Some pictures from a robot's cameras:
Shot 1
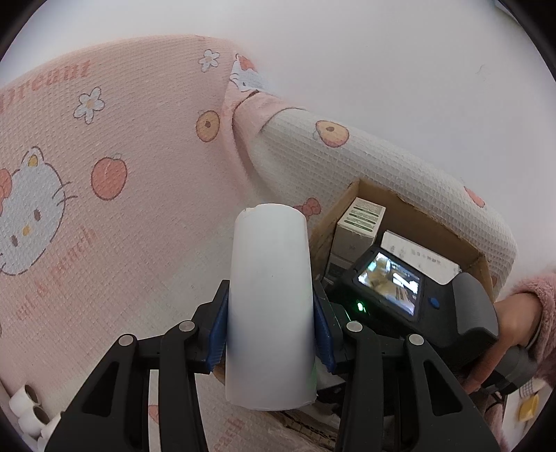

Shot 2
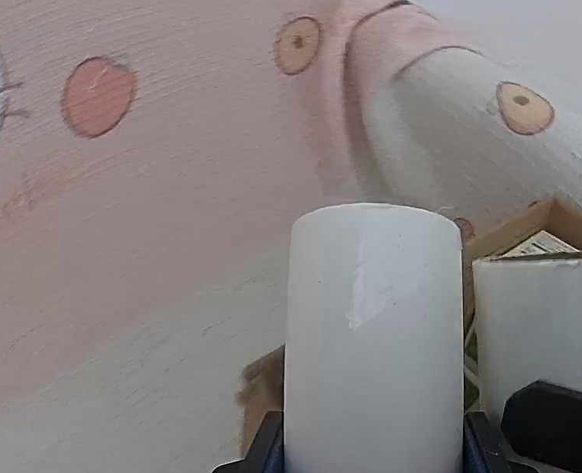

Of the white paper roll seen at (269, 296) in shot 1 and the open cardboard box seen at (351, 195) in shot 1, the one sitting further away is the open cardboard box.
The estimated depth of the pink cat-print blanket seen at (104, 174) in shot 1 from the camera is 24.1 cm.
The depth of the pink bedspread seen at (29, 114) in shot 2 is 33.7 cm.
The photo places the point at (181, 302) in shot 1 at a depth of 32.0 cm.
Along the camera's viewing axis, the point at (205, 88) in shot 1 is 33.1 cm out.
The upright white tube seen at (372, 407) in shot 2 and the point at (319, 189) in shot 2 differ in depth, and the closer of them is the upright white tube seen at (372, 407) in shot 2.
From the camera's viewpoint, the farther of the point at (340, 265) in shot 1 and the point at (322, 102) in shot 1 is the point at (322, 102) in shot 1.
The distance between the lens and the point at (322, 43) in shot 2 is 47.3 cm.
